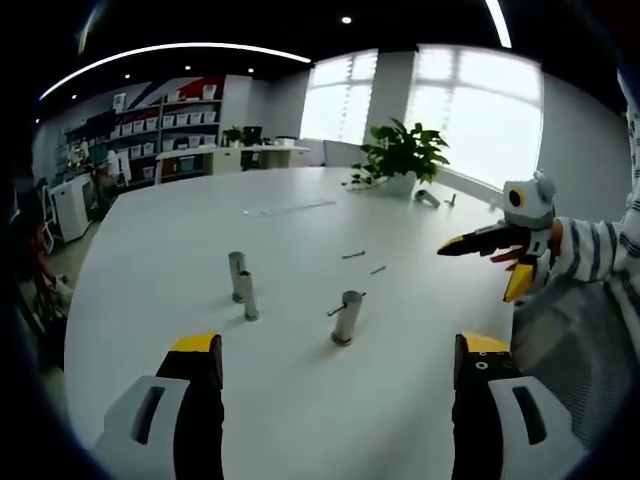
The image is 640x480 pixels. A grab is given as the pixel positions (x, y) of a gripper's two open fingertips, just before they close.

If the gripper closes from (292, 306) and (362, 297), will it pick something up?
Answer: No

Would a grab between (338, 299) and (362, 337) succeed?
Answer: Yes

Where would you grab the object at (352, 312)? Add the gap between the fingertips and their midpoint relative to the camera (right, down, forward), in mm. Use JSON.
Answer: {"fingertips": [[328, 299], [354, 342]], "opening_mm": 62, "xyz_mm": [6, 76, 209]}

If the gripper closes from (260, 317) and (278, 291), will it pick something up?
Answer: No

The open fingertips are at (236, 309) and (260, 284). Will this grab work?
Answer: Yes

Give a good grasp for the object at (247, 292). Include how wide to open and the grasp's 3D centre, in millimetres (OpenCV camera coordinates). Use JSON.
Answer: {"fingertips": [[240, 305], [256, 287]], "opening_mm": 34, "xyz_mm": [-97, 57, 219]}

